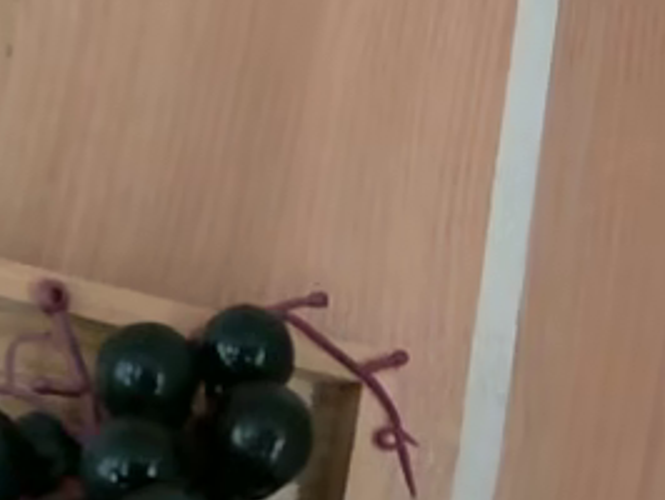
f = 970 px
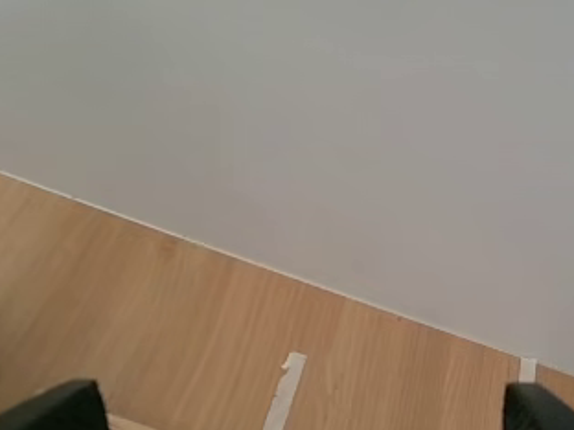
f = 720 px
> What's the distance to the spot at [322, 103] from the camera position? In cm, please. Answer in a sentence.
I'd estimate 40.5 cm.
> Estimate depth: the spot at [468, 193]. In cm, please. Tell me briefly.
41.9 cm from the camera.
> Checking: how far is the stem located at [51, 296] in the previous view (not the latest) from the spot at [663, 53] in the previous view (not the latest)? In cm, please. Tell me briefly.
Straight line: 19.0 cm.
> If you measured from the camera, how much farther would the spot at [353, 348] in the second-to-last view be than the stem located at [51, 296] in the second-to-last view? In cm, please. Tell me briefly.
Roughly 4.3 cm farther from the camera.
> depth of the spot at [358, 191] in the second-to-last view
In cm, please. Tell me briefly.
Estimated at 25.5 cm.
